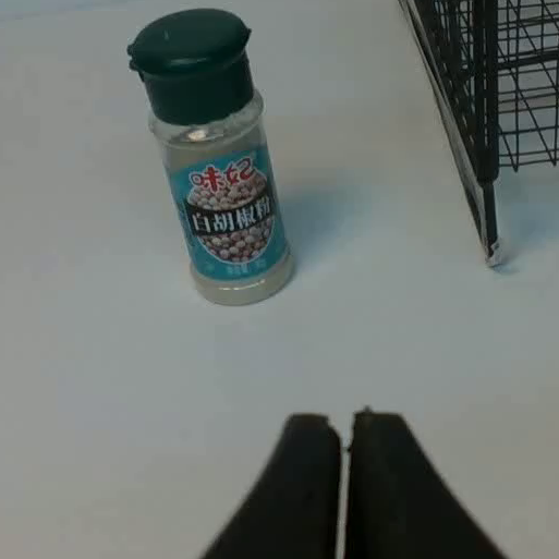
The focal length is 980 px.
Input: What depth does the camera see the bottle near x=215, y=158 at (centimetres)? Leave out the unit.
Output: 32.1
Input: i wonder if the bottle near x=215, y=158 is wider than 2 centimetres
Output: yes
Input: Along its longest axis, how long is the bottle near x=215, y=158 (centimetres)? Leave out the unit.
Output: 10.6
